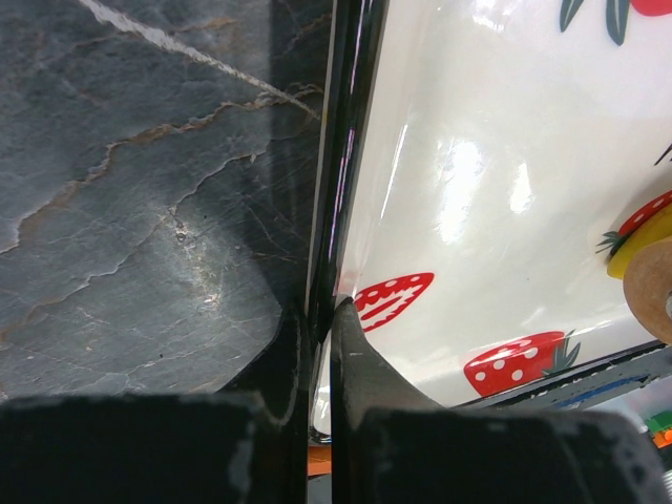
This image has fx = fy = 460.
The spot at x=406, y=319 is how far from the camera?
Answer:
About 7.1 inches.
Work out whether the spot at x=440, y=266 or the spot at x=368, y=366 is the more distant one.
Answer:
The spot at x=440, y=266.
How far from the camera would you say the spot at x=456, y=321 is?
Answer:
About 7.8 inches.
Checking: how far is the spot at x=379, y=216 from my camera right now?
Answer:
About 5.0 inches.
